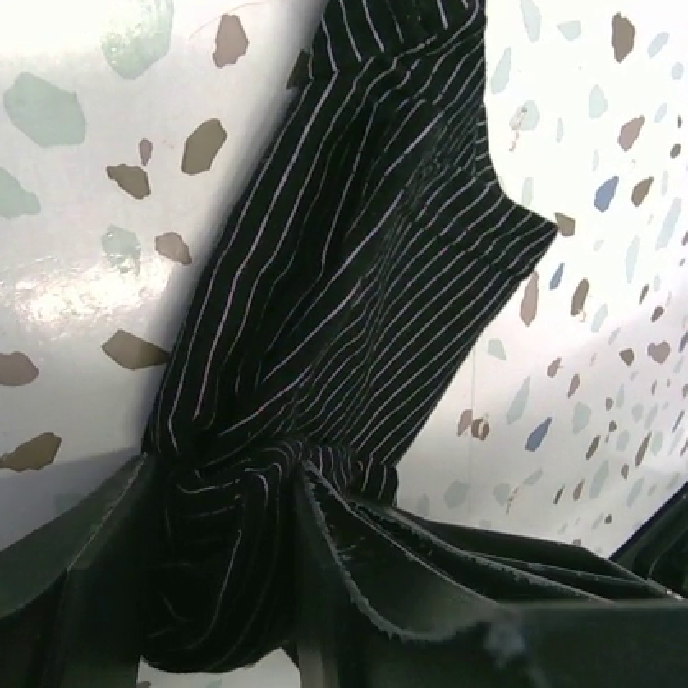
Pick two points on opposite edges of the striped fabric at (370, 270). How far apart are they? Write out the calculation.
Actual span ≈ 17.2 cm
Edge pixels: (195, 671), (484, 12)
Span in pixels = √((484 − 195)² + (671 − 12)²) = 720 px
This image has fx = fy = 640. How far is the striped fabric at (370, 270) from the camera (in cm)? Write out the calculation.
Depth = focal length × actual span / span in pixels = 640 × 17.2 / 720 = 15.3 cm
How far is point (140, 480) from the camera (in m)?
0.125
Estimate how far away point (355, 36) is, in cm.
14.5
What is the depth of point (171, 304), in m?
0.146
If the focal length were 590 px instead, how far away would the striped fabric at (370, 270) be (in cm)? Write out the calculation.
Depth = focal length × actual span / span in pixels = 590 × 17.2 / 720 = 14.1 cm
